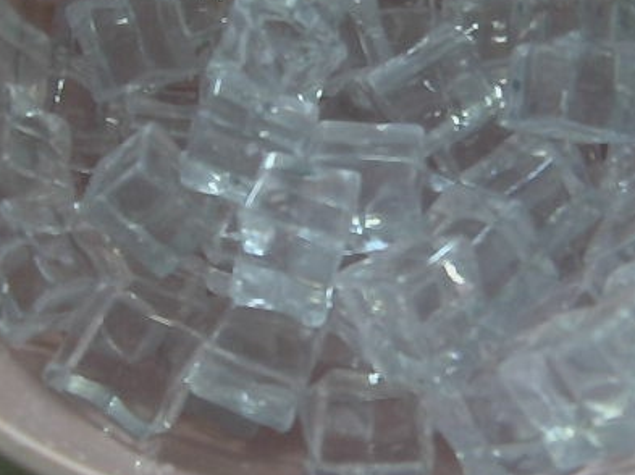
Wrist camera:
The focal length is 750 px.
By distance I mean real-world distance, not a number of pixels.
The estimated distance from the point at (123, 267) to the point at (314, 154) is 46 mm.
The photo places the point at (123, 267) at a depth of 157 mm.
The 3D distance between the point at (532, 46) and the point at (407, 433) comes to 94 mm.
